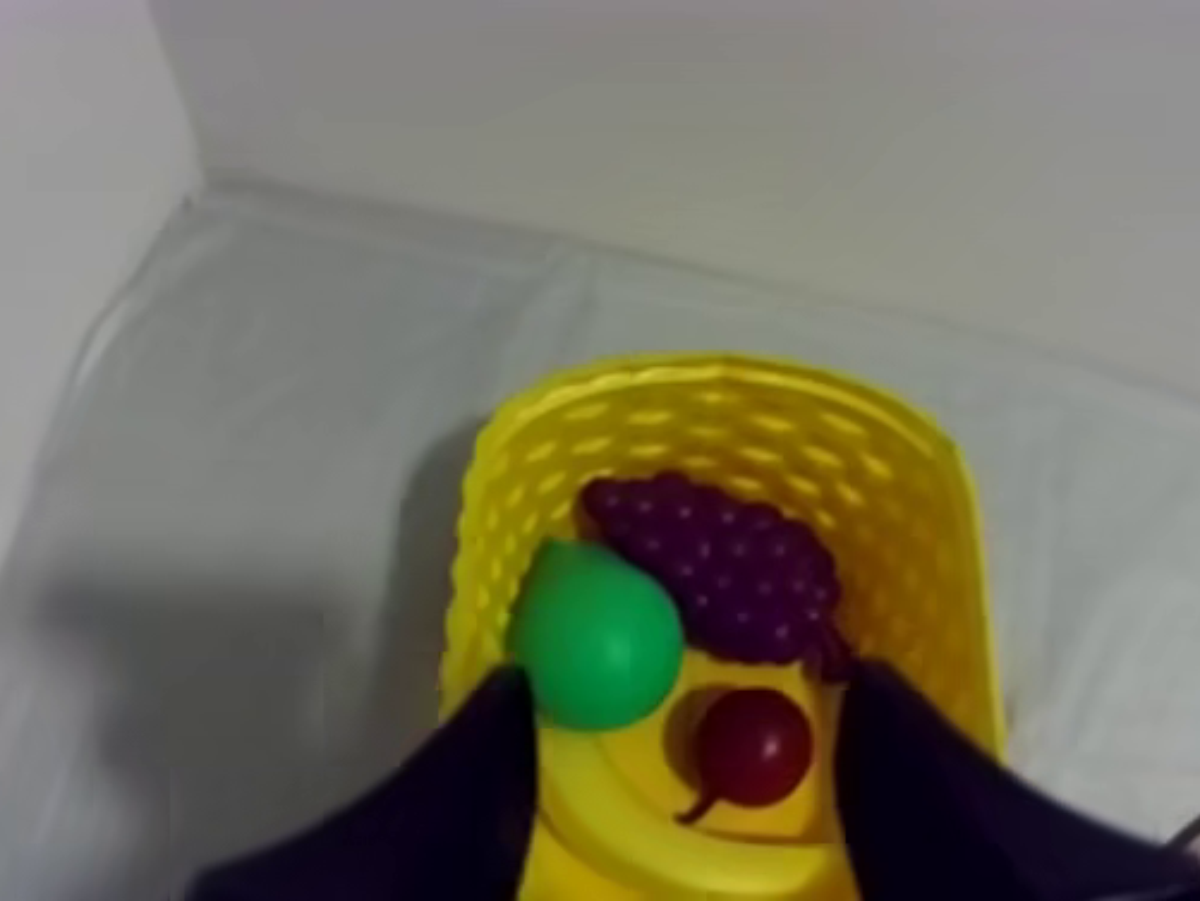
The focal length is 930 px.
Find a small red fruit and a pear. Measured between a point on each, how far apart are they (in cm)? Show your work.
Small red fruit: at (755, 741), depth ≈ 36.5 cm
Pear: at (592, 638), depth ≈ 35.0 cm
Offset in the image plane ≈ 7.9 cm
Depth offset = 36.5 − 35.0 = 1.5 cm
Total distance = √(offset in the image plane² + depth offset²) = √(7.9² + 1.5²) = 8.0 cm
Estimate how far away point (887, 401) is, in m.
0.377
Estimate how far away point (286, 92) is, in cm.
47.9
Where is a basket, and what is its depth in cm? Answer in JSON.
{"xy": [920, 516], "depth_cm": 37.8}
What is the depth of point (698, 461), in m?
0.416
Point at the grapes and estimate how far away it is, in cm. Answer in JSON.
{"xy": [726, 564], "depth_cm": 39.3}
